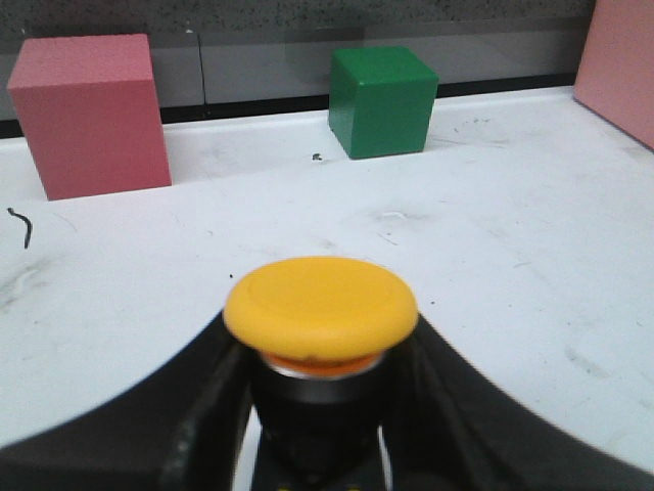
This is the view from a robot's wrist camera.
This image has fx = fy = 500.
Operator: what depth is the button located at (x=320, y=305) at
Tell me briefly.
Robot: That's 98 mm.
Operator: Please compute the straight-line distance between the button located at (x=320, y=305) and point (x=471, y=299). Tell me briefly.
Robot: roughly 132 mm
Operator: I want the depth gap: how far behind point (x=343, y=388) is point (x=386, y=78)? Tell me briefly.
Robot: Estimated 186 mm.
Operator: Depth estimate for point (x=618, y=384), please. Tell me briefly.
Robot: Maybe 183 mm.
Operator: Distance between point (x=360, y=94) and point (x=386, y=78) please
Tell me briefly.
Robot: 18 mm or so.
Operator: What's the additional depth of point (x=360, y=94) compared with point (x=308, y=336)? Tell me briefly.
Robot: About 183 mm further away.
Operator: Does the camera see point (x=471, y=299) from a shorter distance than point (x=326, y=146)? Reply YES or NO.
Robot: YES
